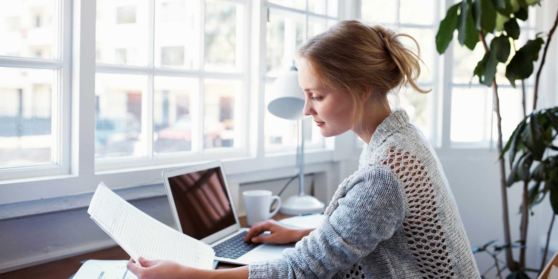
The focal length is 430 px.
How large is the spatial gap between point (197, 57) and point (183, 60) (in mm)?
62

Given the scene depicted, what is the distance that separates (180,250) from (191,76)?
2.83 feet

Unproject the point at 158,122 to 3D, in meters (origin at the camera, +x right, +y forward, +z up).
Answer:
(-0.51, 1.80, 0.07)

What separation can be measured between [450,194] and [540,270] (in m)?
1.79

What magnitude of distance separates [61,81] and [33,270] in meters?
0.59

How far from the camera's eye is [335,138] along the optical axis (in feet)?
7.69

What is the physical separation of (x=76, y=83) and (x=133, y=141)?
38cm

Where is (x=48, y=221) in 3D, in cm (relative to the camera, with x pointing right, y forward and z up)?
(-73, 134, -26)

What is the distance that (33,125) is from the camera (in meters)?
1.38

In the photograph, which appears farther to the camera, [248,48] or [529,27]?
[529,27]

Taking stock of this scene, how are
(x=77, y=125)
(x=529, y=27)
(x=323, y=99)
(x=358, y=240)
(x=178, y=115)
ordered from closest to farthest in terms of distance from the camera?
(x=358, y=240) < (x=323, y=99) < (x=77, y=125) < (x=178, y=115) < (x=529, y=27)

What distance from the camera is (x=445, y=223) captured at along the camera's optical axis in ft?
3.40

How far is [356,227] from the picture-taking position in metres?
0.93

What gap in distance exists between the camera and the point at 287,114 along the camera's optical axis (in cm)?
162

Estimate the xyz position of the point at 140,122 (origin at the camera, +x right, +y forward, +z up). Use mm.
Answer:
(-560, 1722, 68)

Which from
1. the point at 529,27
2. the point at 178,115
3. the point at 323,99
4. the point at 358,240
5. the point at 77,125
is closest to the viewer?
the point at 358,240

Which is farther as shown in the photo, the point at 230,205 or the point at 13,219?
the point at 230,205

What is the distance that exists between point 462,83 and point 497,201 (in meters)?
0.78

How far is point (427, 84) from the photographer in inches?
103

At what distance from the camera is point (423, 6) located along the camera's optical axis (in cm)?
263

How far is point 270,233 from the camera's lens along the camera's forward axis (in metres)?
1.54

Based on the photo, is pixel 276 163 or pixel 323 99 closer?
pixel 323 99

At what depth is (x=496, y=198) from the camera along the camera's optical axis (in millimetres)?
2680
